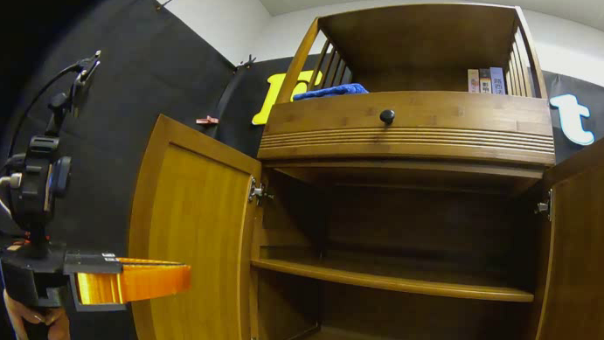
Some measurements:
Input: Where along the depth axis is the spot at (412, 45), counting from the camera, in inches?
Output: Roughly 34.5 in from the viewpoint.
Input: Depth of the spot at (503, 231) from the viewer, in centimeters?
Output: Roughly 65.9 cm.
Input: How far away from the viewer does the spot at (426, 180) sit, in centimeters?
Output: About 55.7 cm from the camera.
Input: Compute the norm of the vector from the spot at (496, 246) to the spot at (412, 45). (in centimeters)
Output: That's roughly 84.0 cm.
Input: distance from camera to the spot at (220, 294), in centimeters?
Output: About 48.4 cm.
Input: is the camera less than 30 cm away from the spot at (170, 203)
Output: no
